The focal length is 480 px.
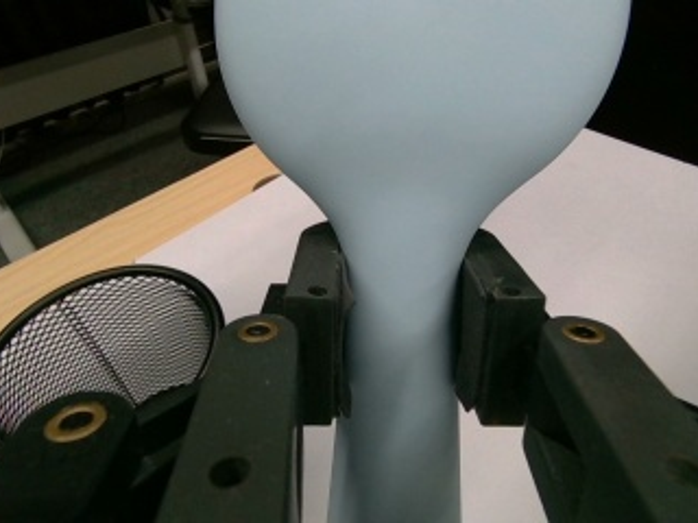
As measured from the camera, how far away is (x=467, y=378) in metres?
0.090

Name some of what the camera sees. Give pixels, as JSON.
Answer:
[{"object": "black wire-mesh cup", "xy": [94, 336]}]

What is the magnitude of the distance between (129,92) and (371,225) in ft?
7.347

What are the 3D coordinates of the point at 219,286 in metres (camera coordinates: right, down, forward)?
(-0.090, 0.017, 0.333)

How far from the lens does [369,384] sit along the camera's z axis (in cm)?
9.6

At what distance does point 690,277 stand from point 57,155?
1923 mm

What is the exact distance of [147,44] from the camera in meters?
1.497

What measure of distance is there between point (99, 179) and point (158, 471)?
5.734 ft

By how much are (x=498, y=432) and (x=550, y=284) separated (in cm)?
11.9

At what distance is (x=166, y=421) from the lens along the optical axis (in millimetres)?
68

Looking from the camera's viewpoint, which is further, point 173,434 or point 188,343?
point 188,343

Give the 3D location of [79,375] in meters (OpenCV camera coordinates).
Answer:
(-0.124, 0.053, 0.221)

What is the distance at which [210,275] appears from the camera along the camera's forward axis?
0.340 metres

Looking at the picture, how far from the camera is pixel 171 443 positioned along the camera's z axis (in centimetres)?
6.8

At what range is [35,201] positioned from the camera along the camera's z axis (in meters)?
1.515

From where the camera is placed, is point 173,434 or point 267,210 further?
point 267,210

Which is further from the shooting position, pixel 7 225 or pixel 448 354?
pixel 7 225

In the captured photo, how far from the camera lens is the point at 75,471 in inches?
2.03
